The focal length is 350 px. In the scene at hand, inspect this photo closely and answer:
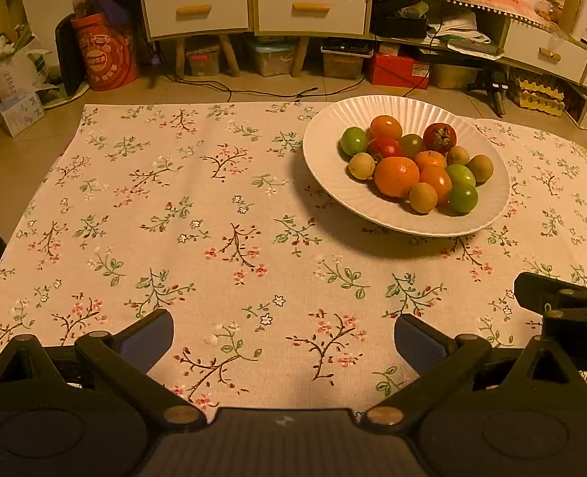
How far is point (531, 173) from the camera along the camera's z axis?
0.361m

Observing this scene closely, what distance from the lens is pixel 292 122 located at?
1.329 feet

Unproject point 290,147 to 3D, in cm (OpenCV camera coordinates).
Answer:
(-0.3, -10.1, 37.6)

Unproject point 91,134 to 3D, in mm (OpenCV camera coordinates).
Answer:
(-276, -142, 398)

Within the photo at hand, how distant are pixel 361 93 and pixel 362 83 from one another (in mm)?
79

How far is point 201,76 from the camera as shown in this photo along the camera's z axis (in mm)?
1207

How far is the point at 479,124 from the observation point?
16.63 inches

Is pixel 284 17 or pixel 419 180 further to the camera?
pixel 284 17

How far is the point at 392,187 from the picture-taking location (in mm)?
295

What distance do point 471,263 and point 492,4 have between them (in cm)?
117.6

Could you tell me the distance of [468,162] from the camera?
1.027 feet

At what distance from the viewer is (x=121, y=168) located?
35.6 cm

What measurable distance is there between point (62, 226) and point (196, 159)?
6.48 inches

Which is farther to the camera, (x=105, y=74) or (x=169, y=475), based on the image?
(x=105, y=74)

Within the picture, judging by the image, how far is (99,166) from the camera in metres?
0.361

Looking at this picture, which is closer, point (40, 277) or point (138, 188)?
point (40, 277)

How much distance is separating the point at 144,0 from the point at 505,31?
130.3 cm

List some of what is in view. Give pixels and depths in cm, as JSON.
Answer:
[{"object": "floral cloth", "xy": [202, 215], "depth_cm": 31.0}]
